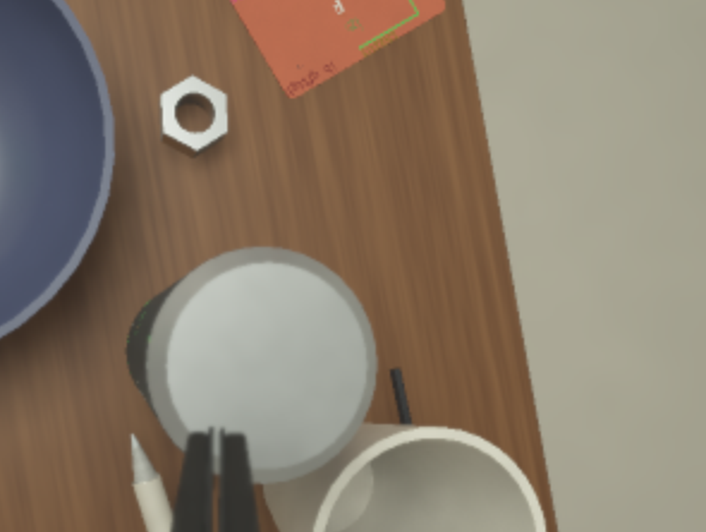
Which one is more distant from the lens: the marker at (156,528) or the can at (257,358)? Looks like the marker.
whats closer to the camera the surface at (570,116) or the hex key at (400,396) The hex key at (400,396) is nearer the lens.
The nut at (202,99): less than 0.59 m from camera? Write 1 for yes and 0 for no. 1
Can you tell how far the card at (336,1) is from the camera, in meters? 0.309 m, roughly.
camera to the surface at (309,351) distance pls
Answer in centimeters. The camera is 15.1 cm from the surface at (309,351).
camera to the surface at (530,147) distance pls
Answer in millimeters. I'd say 1173 mm.
